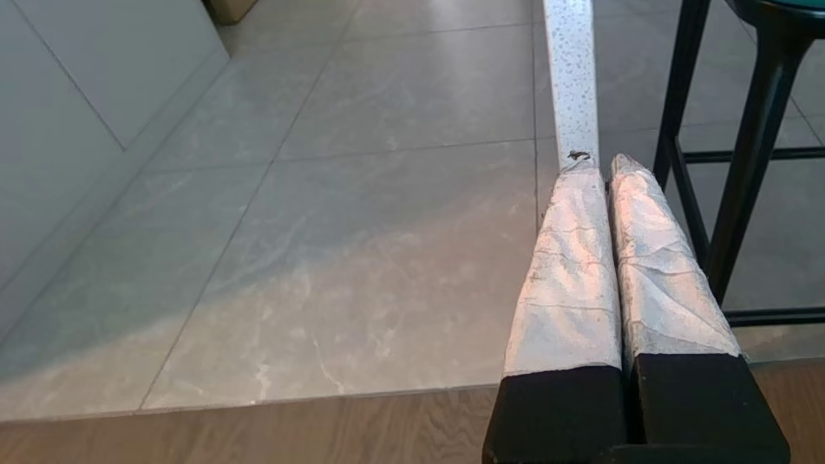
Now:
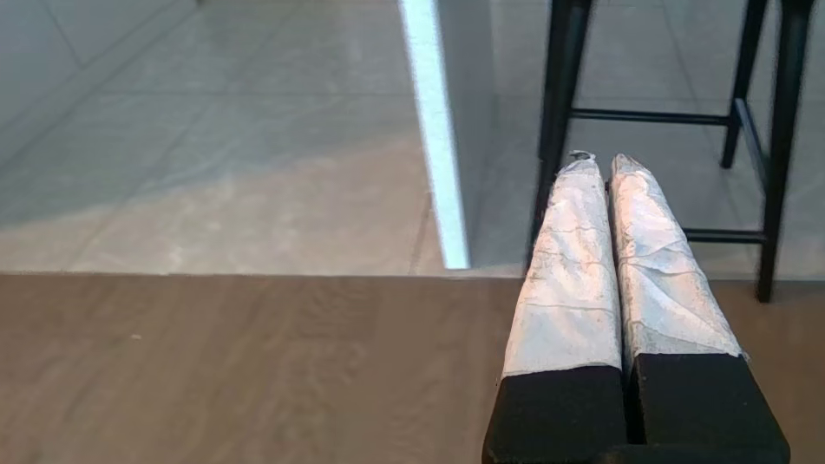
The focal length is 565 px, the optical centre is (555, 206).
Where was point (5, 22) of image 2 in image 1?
[40, 118]
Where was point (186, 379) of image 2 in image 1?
out of view
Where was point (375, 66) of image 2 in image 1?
[434, 111]
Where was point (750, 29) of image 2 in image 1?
out of view
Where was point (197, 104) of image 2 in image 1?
[250, 178]
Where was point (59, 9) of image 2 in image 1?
[93, 92]
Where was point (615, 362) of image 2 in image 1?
on the gripper
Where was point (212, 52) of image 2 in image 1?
[254, 113]
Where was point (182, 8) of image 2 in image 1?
[215, 65]
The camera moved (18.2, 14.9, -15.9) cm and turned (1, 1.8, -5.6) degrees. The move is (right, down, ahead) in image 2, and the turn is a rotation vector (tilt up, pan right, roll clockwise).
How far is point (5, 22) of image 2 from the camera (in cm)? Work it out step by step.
In image 1: (40, 118)
Lens distortion: small
With the camera's turn undone = (40, 118) rotated by (-1, -1.8, 5.6) degrees = (19, 74)
Shift in y = 74 - 22 = 52 px
Pixels from centre = 74 - 206 = -132 px
Depth = (focal length * move down - pixels from centre * move ahead) / shift = (565 * 14.9 - (-132) * (-15.9)) / 52 = (8418.5 - 2098.8) / 52 = 6319.7 / 52 = 121.5 cm
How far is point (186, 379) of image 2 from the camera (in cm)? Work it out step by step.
In image 1: out of view, so can't triangulate
Depth ~ 85.0 cm
